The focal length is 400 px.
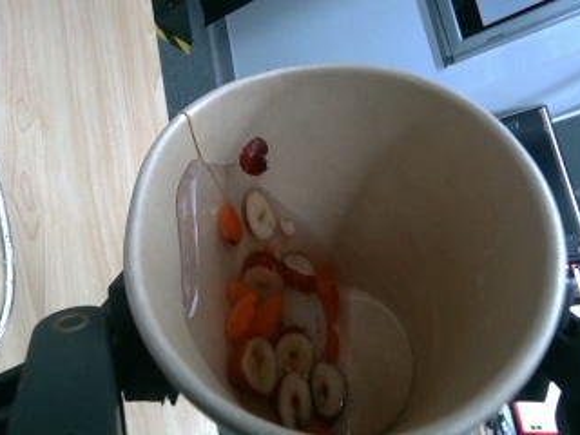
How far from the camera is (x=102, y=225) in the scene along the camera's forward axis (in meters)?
0.396

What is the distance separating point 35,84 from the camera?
0.370 metres

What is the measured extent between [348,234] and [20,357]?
301 millimetres

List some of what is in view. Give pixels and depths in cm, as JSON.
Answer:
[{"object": "cup", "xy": [412, 182], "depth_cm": 10.8}]

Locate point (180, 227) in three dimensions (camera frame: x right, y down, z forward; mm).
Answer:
(-25, 2, 89)

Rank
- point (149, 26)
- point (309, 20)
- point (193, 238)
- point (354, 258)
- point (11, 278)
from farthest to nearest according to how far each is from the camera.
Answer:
point (309, 20)
point (149, 26)
point (11, 278)
point (354, 258)
point (193, 238)

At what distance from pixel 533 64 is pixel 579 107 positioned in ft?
1.812

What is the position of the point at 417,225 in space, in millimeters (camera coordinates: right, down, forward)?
(37, 2, 115)

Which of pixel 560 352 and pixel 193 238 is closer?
pixel 560 352

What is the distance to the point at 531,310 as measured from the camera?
0.219 feet

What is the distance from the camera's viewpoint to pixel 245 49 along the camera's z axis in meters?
1.750

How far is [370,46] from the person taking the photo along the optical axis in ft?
4.804

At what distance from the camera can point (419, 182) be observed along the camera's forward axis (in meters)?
0.105

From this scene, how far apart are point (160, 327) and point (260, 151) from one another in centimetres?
5.9

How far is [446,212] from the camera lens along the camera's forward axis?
0.321 feet

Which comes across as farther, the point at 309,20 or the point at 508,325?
the point at 309,20

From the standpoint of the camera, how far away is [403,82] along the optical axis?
0.299 feet

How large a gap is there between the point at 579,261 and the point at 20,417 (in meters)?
1.793
